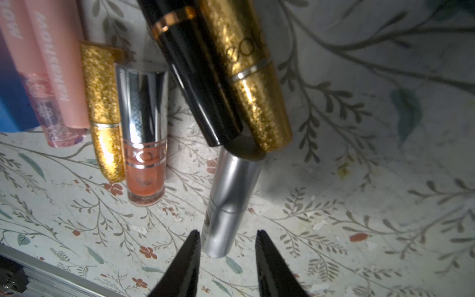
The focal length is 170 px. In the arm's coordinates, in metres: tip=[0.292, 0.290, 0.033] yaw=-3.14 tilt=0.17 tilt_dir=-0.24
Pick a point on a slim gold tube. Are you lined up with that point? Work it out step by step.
Slim gold tube: pixel (99, 56)
Going straight down, the gripper lands at: (232, 234)
Gap right in the image ≈ -0.061 m
Gap up in the image ≈ 0.089 m
Image right, in the arm's axes = (cos(yaw), sin(yaw)) = (cos(-3.14), sin(-3.14)) = (-1.000, -0.002)
Image up, in the arm's axes = (-sin(yaw), cos(yaw)) = (0.002, -1.000)
Move = gap right × image right + gap up × image up = -0.061 × (-1.000, -0.002) + 0.089 × (0.002, -1.000) = (0.061, -0.089) m
Goal = tip + move = (0.292, 0.290) + (0.061, -0.089) = (0.353, 0.201) m
Length of the move = √(0.061² + (-0.089)²) = 0.108 m
Lined up (within 0.02 m)? 0.108 ≥ 0.02, so no
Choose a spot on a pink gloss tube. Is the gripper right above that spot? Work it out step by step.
Pink gloss tube: pixel (55, 20)
Going straight down, the gripper lands at: (232, 234)
Gap right in the image ≈ -0.081 m
Gap up in the image ≈ 0.102 m
Image right, in the arm's axes = (cos(yaw), sin(yaw)) = (cos(-3.14), sin(-3.14)) = (-1.000, -0.002)
Image up, in the arm's axes = (-sin(yaw), cos(yaw)) = (0.002, -1.000)
Move = gap right × image right + gap up × image up = -0.081 × (-1.000, -0.002) + 0.102 × (0.002, -1.000) = (0.081, -0.102) m
Goal = tip + move = (0.292, 0.290) + (0.081, -0.102) = (0.373, 0.188) m
Length of the move = √(0.081² + (-0.102)²) = 0.130 m
Lined up (within 0.02 m)? 0.130 ≥ 0.02, so no
